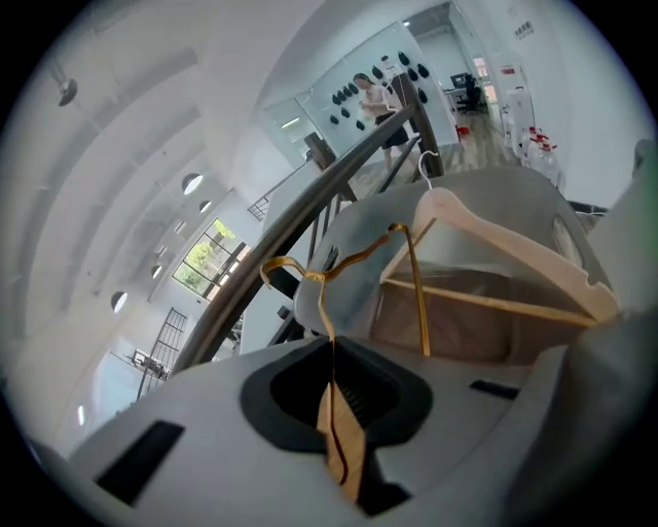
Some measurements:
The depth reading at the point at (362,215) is 0.9 ft.
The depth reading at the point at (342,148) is 10.9 ft.
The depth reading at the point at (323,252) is 0.9 ft.
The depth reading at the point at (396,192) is 0.8 ft.
